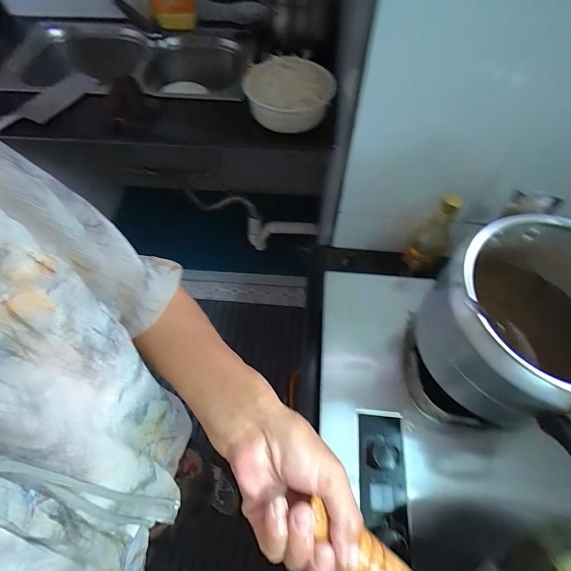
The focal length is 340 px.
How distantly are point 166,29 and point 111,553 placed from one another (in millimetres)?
1330

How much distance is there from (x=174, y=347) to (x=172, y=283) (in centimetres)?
7.4

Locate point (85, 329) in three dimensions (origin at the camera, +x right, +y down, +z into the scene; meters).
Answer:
(-0.132, 0.029, 0.221)

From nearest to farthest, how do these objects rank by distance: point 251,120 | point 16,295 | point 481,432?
point 16,295
point 481,432
point 251,120

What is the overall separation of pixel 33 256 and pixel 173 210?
1427 millimetres

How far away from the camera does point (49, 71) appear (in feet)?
3.680

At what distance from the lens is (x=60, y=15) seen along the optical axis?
3.771 feet

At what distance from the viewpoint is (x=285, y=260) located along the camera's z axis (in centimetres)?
149.5

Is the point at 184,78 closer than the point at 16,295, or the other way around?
the point at 16,295

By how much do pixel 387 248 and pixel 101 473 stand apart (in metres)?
0.673

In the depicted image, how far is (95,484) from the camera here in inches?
9.46

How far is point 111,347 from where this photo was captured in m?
0.245

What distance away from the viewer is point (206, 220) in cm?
152.7

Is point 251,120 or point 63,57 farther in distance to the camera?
point 63,57

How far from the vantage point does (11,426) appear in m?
0.188

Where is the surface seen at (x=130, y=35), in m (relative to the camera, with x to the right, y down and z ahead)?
(-0.533, -0.856, 1.153)

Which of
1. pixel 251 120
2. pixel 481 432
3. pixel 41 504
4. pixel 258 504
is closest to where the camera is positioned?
pixel 41 504

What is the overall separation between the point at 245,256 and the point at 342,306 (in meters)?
0.881

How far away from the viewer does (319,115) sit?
0.747 metres

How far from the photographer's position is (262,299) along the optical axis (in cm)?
152.4

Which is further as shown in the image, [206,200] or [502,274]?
[206,200]

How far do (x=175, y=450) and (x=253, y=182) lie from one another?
1.236 meters

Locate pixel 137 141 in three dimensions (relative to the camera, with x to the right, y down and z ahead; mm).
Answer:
(-391, -382, 891)
